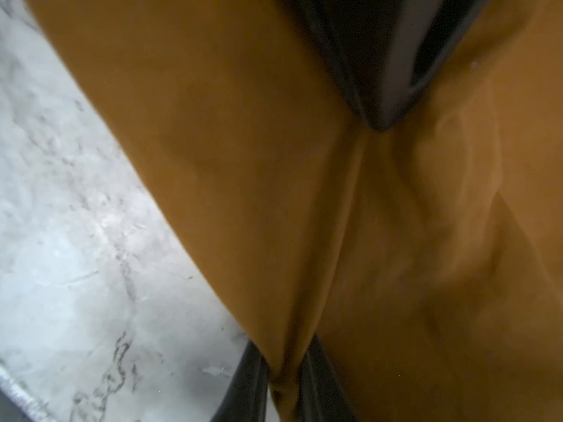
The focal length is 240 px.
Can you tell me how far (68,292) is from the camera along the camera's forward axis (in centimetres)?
7.2

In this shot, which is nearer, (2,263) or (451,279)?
(2,263)

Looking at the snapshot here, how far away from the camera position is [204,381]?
90 mm

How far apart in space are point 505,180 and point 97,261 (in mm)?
150

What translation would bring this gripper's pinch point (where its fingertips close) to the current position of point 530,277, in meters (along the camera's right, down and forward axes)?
(0.100, -0.025, 0.005)

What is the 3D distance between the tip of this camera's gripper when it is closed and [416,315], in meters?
0.05

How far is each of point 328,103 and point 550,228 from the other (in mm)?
109

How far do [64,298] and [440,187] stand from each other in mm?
127

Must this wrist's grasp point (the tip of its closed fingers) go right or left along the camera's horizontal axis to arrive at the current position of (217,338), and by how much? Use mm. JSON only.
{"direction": "left", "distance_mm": 27}

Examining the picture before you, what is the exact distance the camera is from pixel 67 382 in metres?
0.08

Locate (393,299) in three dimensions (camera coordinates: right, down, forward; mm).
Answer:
(44, 33, 95)

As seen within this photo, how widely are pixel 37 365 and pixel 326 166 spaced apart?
11.0cm

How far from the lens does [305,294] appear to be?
8.2cm

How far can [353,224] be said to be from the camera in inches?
3.37

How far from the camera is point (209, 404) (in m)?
0.09

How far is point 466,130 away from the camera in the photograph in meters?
0.08

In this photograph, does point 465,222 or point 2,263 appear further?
point 465,222

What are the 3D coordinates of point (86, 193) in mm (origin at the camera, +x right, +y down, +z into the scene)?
(-57, -5, 68)

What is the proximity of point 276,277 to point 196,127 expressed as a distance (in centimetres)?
5.1

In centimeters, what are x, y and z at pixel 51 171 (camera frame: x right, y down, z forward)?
(-6.5, -1.0, 6.5)

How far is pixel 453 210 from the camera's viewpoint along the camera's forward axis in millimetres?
85

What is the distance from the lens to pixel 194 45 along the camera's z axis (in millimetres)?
62

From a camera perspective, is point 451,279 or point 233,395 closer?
point 233,395

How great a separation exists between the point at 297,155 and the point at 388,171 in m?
0.03
